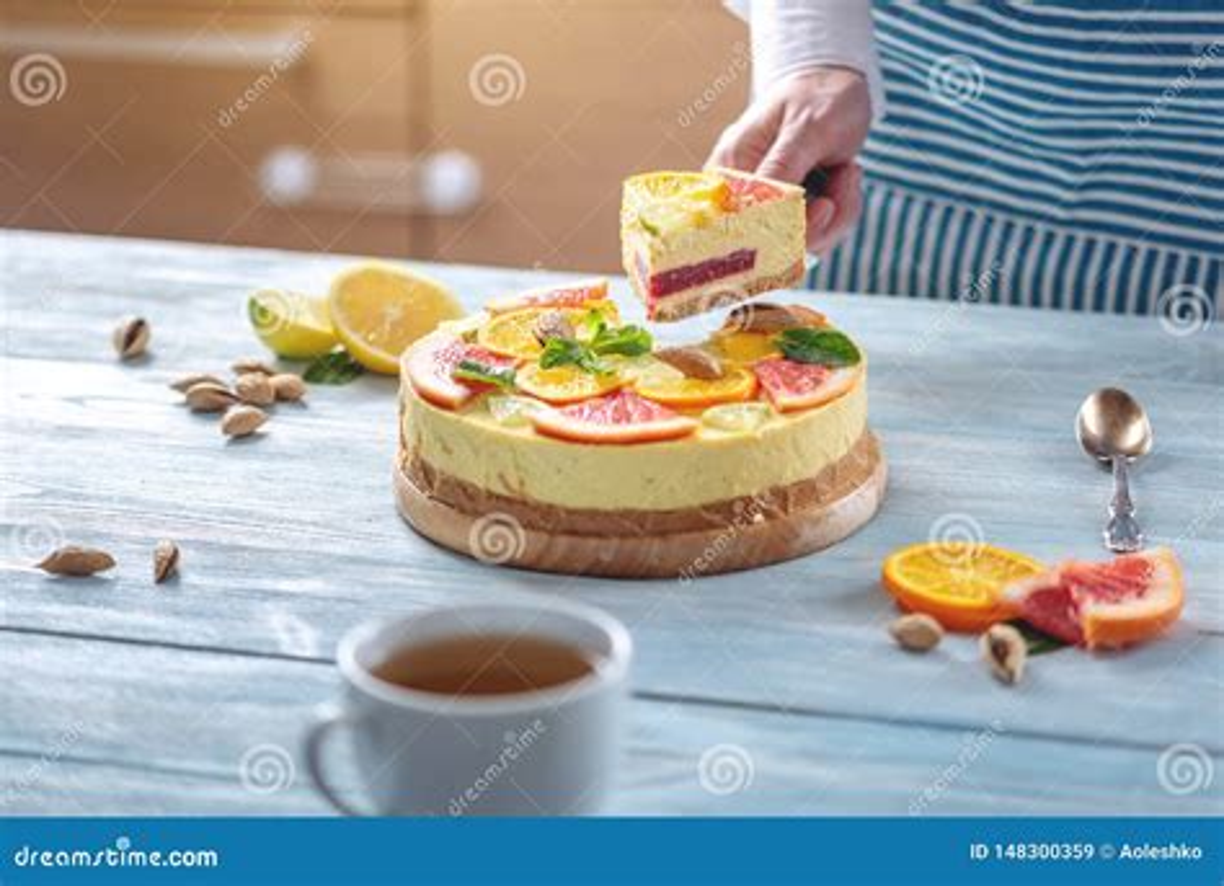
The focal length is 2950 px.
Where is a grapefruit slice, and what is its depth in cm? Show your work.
Position in the image: (1103, 600)
Edge pixels: (1018, 608), (1183, 590)
Apparent size = sqrt((1183 - 1018)^2 + (608 - 590)^2) = 166 px
Actual size: about 6.7 cm
Depth = focal length * actual size / apparent size = 2950 * 6.7 / 166 = 119.1 cm
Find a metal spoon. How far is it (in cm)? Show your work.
Position in the image: (1116, 450)
Edge pixels: (1109, 388), (1127, 551)
Apparent size = sqrt((1127 - 1109)^2 + (551 - 388)^2) = 164 px
Actual size: about 7.6 cm
Depth = focal length * actual size / apparent size = 2950 * 7.6 / 164 = 136.7 cm
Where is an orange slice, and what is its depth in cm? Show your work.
Position in the image: (956, 582)
Edge pixels: (884, 577), (1039, 572)
Apparent size = sqrt((1039 - 884)^2 + (577 - 572)^2) = 155 px
Actual size: about 6.3 cm
Depth = focal length * actual size / apparent size = 2950 * 6.3 / 155 = 119.9 cm
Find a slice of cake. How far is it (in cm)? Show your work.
Position in the image: (708, 238)
Edge pixels: (623, 249), (804, 228)
Apparent size = sqrt((804 - 623)^2 + (249 - 228)^2) = 182 px
Actual size: about 8.4 cm
Depth = focal length * actual size / apparent size = 2950 * 8.4 / 182 = 136.2 cm
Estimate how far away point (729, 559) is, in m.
1.247
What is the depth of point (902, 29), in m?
1.674
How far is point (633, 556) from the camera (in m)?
1.239
